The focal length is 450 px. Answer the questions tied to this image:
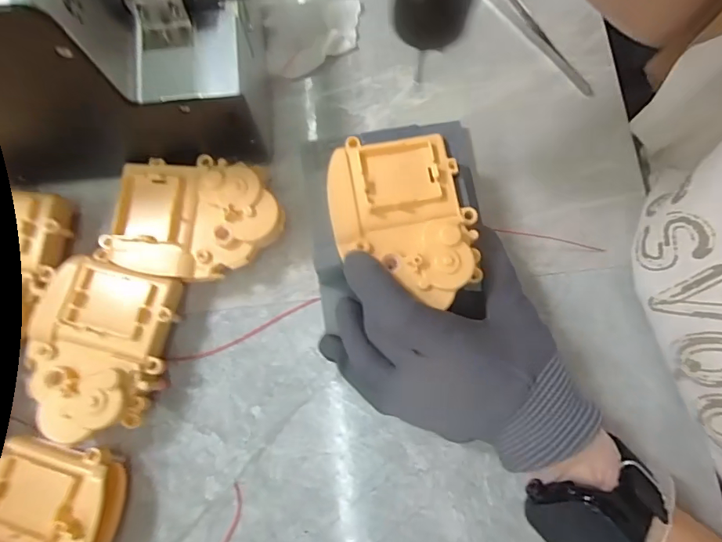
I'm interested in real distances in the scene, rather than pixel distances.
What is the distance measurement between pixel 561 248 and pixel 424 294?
122 mm

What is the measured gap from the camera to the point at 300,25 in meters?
0.319

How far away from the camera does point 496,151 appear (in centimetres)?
30.3

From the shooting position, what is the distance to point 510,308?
0.234 metres

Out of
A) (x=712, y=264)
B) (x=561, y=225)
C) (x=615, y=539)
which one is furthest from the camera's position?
(x=561, y=225)

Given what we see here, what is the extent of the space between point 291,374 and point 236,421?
4.3 centimetres

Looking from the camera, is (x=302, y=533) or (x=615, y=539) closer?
(x=615, y=539)

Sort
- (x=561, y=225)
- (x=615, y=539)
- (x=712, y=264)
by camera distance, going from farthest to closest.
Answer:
(x=561, y=225)
(x=712, y=264)
(x=615, y=539)

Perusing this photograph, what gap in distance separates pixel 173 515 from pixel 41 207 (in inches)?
7.82

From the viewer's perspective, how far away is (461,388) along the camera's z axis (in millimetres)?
224

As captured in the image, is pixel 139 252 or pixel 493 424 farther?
pixel 139 252

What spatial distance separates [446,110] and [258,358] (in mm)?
208

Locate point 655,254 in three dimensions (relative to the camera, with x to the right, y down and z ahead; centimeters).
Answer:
(17.1, -0.9, 26.0)

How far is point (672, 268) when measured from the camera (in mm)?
254

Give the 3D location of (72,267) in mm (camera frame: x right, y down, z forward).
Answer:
(-169, -2, 261)

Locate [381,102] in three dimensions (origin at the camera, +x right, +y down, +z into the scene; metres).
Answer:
(0.015, -0.118, 0.313)

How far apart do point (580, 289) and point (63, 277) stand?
1.036 ft

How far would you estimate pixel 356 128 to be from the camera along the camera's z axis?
1.011ft

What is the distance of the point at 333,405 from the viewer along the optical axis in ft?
0.895

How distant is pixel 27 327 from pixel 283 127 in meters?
0.197

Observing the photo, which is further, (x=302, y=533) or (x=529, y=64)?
(x=529, y=64)

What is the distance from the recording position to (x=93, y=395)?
23.7 centimetres

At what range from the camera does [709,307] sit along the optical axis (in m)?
0.241
